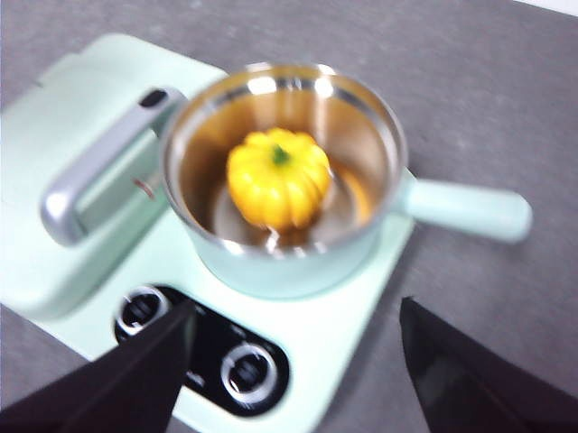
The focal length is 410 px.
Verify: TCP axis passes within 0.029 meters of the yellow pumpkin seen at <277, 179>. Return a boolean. true
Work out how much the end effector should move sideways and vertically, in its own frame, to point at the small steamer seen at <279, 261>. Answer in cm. 1.0 left; 3.6 down
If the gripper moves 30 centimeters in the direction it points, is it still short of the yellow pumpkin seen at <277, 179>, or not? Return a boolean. false
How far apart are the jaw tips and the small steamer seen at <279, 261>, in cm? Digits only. 10.8
